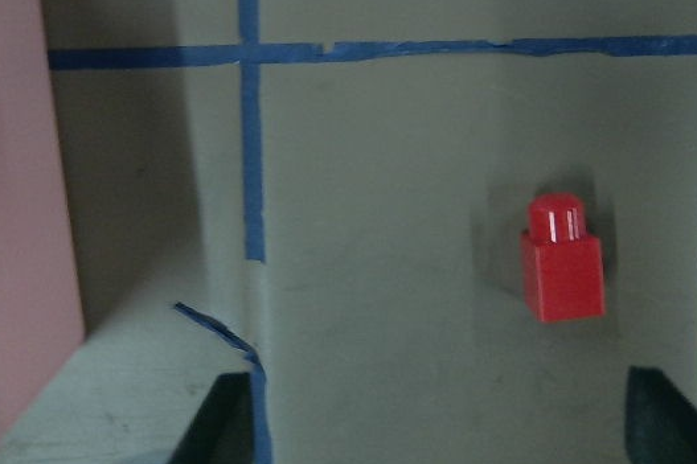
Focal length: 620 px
**Question:** 5 cm: is the red block at (562, 255) wider than that?
[A] No
[B] Yes
**Answer:** [A]

**Question:** How long does the red block at (562, 255) measure from end to end?
[A] 1.4 cm
[B] 2.9 cm
[C] 12.3 cm
[D] 5.9 cm
**Answer:** [D]

**Question:** Tell me how far into the scene the red block at (562, 255) sits, measured from the camera.
[A] 14.2 cm
[B] 3.5 cm
[C] 28.8 cm
[D] 7.0 cm
**Answer:** [C]

